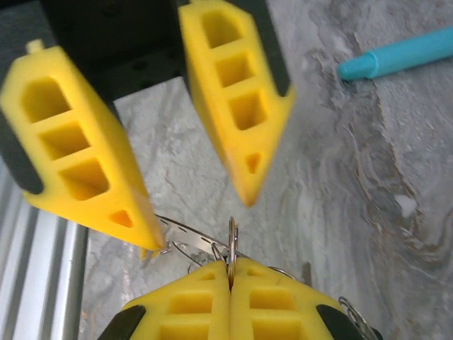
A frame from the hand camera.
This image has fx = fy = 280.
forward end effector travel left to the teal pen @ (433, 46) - 27.3 centimeters
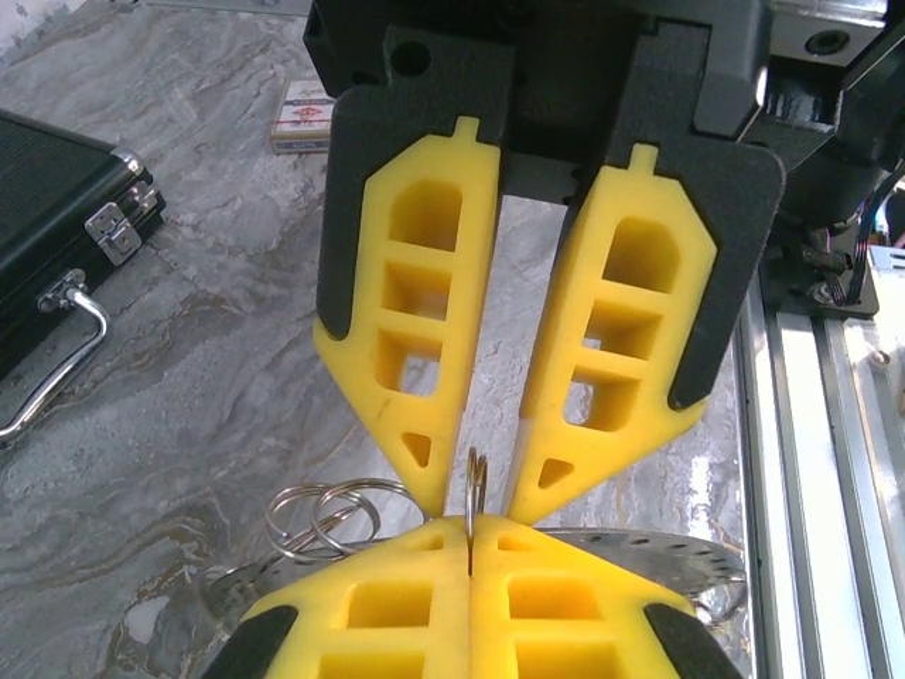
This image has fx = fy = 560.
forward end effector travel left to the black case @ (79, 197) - 28.9 centimeters
